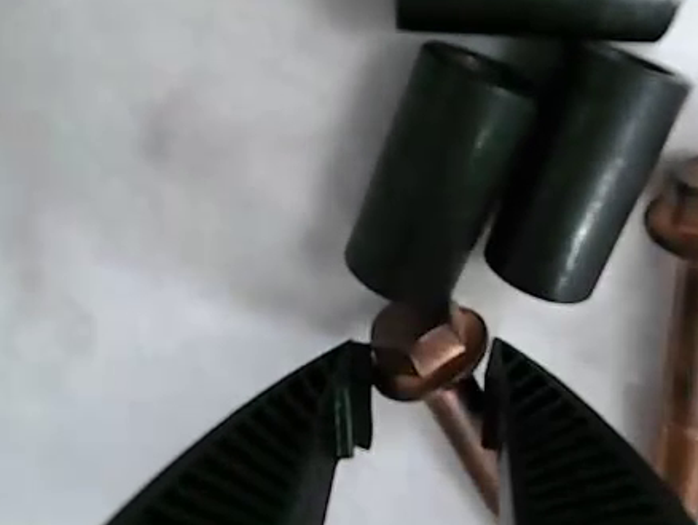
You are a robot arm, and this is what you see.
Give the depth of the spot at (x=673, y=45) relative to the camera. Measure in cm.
about 11.0cm

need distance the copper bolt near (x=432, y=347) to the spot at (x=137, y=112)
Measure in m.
about 0.062m

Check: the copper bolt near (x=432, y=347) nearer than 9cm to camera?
nope

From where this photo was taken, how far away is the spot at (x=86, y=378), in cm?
about 14.6cm

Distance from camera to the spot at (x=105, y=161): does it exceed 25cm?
nope

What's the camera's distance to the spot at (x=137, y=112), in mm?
about 122mm

